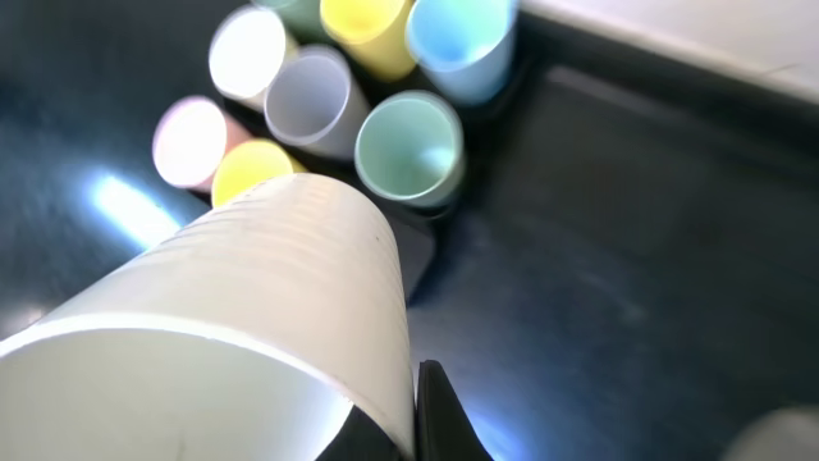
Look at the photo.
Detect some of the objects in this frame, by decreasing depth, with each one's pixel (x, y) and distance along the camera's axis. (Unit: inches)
- pink cup: [191, 140]; 13.7 in
- gray cup: [314, 104]; 13.2 in
- blue cup: [465, 48]; 12.9 in
- light green cup: [410, 149]; 12.9 in
- yellow cup: [251, 163]; 12.9 in
- yellow cup: [371, 32]; 12.4 in

